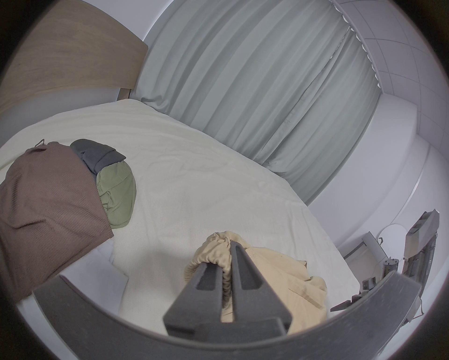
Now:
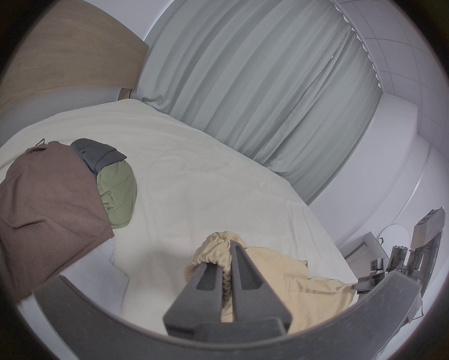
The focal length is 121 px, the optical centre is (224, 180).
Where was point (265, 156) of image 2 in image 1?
[264, 156]
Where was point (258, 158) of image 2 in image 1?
[257, 158]
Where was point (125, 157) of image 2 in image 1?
[124, 157]
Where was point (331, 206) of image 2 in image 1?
[330, 206]
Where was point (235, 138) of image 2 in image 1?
[234, 138]
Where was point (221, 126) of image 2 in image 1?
[220, 126]
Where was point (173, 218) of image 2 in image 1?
[172, 218]
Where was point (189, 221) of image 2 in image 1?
[188, 221]
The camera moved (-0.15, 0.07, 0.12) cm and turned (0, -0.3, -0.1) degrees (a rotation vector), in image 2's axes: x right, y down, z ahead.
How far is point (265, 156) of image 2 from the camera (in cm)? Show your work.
In image 1: (264, 156)
Lens distortion: small
With the camera's turn undone = (264, 156) rotated by (0, 0.3, 0.1) degrees = (265, 156)
Disparity in x = 265 - 265 = 0 px, too small to triangulate
Depth by eye: about 129.7 cm
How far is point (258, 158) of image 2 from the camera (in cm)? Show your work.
In image 1: (257, 158)
Lens distortion: small
With the camera's turn undone = (257, 158) rotated by (0, 0.3, 0.1) degrees = (258, 158)
Disparity in x = 258 - 258 = 0 px, too small to triangulate
Depth by eye: about 131.3 cm
